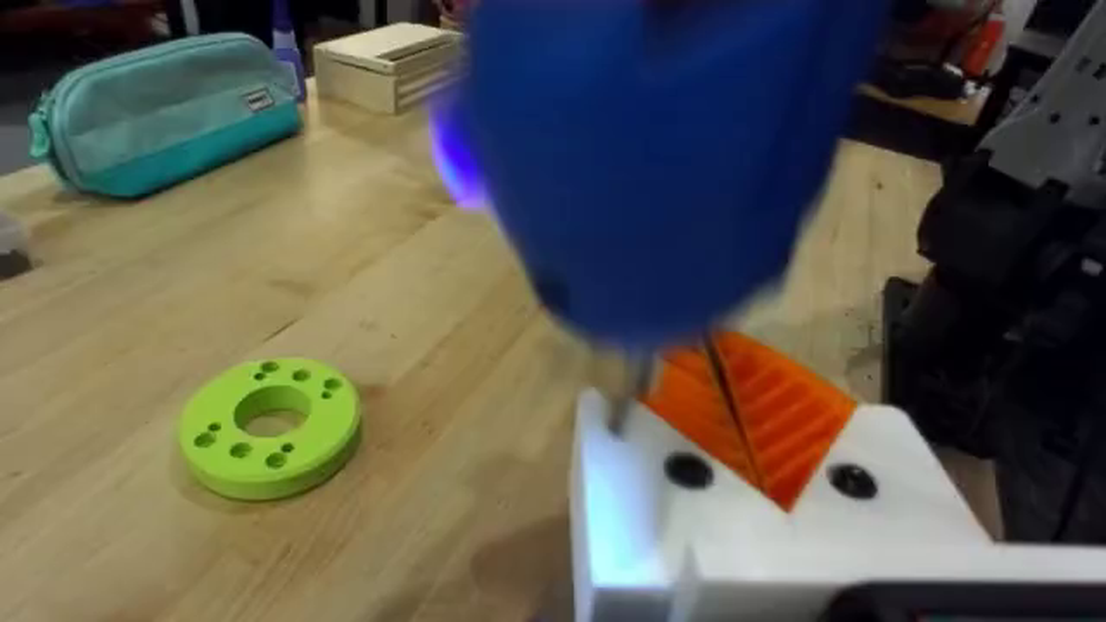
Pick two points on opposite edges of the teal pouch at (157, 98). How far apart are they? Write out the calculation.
Physical size: about 10.9 cm
Edges: (143, 49), (182, 179)
Apparent size = sqrt((182 - 143)^2 + (179 - 49)^2) = 136 px
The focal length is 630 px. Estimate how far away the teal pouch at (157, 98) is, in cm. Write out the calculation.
Depth = focal length * physical size / apparent size = 630 * 10.9 / 136 = 50.5 cm
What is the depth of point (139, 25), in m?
2.683
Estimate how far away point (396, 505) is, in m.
0.325
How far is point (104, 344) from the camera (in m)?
0.388
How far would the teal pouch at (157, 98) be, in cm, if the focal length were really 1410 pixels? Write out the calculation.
Depth = focal length * physical size / apparent size = 1410 * 10.9 / 136 = 113.0 cm
